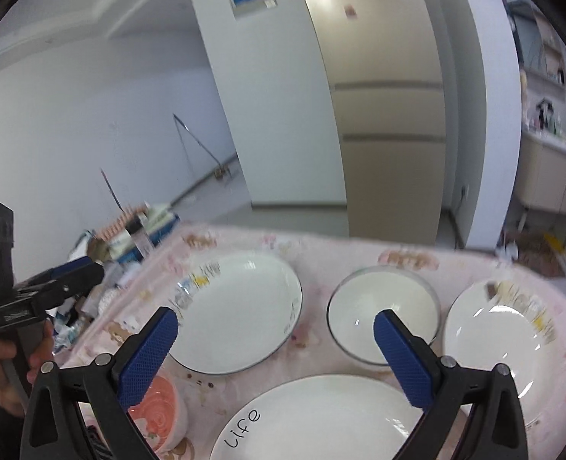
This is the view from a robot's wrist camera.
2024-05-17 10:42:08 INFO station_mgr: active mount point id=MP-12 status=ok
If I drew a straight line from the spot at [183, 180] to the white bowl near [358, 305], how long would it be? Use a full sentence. From the spot at [183, 180] to the white bowl near [358, 305] it is 2.98 meters.
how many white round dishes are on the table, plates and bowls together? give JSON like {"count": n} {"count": 4}
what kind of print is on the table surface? It has a colorful cartoon-style print on a pink background.
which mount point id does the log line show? MP-12
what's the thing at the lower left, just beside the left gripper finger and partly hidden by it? It's an orange-pink cup-like container with an open top.
